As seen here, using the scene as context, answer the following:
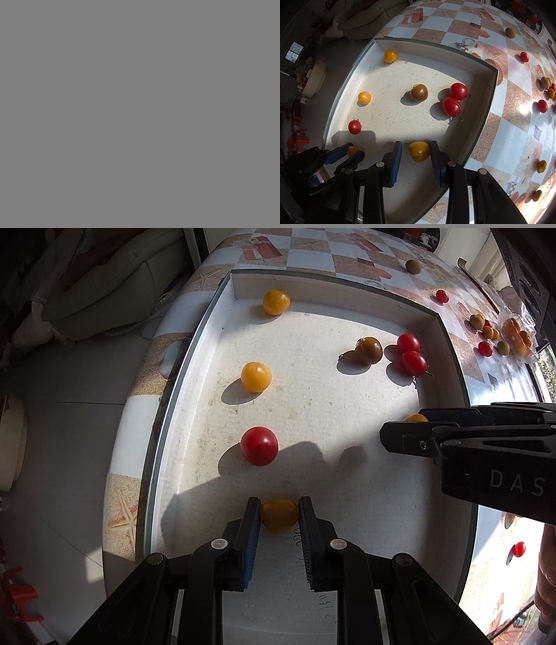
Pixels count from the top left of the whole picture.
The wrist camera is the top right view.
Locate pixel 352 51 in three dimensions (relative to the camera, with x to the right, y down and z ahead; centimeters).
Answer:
(-92.7, -98.3, 112.8)

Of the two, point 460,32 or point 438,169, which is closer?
point 438,169

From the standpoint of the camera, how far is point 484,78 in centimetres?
11.8

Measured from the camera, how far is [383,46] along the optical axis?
0.164 meters

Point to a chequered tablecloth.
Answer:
(513, 77)

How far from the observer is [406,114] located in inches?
5.60

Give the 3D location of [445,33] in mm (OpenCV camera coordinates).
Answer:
(58, -164, 153)

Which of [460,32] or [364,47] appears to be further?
[364,47]

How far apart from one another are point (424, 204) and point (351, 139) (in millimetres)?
160

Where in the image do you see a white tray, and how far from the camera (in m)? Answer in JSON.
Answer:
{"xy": [435, 51], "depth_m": 0.127}

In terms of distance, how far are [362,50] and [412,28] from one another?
4.312ft

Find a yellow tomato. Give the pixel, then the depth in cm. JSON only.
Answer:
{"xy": [419, 151], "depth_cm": 10.7}

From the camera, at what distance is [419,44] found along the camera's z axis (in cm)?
12.7

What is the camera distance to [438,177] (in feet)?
0.226

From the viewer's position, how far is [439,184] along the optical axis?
66 millimetres

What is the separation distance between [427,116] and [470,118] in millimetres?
56

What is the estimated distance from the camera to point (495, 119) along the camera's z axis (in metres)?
0.113

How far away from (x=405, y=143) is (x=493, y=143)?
0.118m

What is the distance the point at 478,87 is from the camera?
4.86 inches
